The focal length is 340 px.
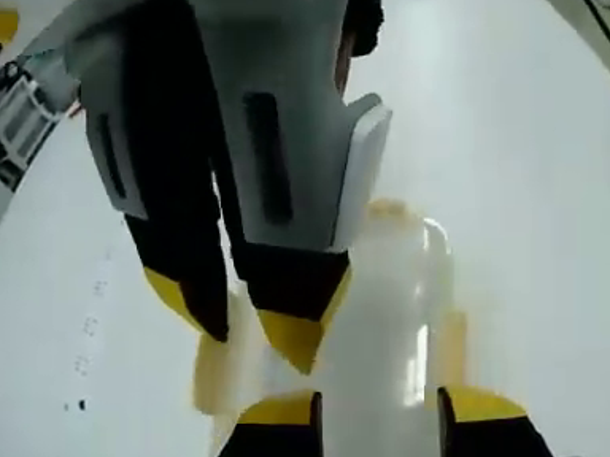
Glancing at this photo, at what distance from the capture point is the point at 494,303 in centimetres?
19.6

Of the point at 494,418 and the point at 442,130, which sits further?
the point at 442,130

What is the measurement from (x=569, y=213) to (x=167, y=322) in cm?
34.8

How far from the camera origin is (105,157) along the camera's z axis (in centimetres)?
8.9

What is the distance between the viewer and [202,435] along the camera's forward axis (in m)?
0.209

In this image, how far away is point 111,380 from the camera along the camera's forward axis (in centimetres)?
25.7

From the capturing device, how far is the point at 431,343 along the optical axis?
19.8 centimetres

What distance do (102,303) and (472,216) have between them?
0.366 meters

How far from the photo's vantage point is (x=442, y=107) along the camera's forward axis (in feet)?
1.014

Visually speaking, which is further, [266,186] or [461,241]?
[461,241]

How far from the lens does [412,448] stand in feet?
0.544

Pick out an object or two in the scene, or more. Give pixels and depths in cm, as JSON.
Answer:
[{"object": "white table", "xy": [580, 218], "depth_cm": 20.2}]

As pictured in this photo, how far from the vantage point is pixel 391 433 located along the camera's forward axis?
175 millimetres

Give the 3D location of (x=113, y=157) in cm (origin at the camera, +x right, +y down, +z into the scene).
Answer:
(-5.8, -2.1, 8.8)

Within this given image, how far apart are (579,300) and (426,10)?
0.506m

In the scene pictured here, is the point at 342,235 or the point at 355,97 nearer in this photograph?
the point at 342,235

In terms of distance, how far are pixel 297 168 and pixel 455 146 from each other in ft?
0.855

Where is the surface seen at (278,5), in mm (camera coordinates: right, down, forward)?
(-6, -34, 44)
